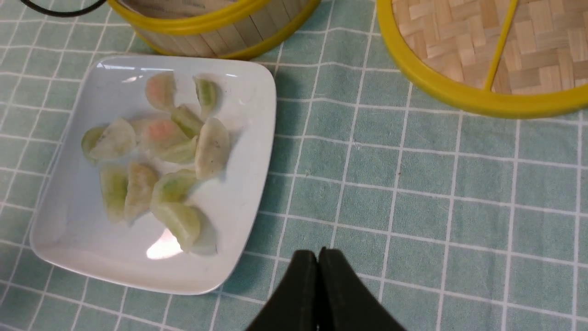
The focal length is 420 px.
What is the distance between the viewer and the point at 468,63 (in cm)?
37.1

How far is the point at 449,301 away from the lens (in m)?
0.337

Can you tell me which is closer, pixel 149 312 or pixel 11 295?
pixel 149 312

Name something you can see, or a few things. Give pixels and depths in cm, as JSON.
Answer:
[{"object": "green checked counter", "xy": [413, 184], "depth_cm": 37.2}]

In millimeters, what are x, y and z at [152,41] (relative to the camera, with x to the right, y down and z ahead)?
(-164, -143, 456)

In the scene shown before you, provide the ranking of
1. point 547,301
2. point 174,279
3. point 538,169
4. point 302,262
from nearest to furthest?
point 302,262, point 547,301, point 538,169, point 174,279

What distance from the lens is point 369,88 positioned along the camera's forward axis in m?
0.411

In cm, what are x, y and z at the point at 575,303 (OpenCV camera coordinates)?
(20.6, 9.8, 31.5)

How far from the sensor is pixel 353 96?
412 mm

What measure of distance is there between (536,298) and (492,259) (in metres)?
0.041

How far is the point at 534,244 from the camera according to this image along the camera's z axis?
1.095 ft

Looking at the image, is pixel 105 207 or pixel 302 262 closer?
pixel 302 262

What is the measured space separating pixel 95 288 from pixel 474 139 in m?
0.390

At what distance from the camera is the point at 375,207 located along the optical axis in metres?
0.374

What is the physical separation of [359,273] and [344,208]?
59mm

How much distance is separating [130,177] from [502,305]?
0.361 m

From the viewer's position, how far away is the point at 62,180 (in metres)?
0.455

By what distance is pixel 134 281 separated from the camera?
39.9 cm
